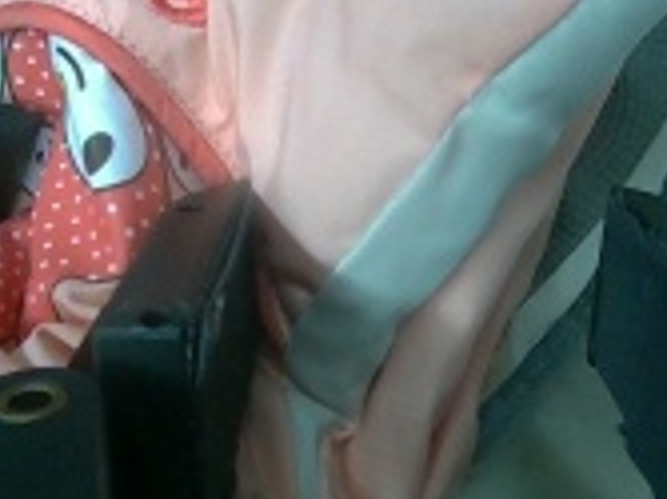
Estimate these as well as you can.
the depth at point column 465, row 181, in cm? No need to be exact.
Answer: 8 centimeters
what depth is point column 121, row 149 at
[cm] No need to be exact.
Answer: 9 centimeters
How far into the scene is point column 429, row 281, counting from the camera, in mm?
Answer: 88 millimeters
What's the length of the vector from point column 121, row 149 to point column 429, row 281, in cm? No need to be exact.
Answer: 3 centimeters
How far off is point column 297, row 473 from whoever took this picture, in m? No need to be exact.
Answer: 0.10 meters
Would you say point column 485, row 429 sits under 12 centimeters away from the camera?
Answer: no
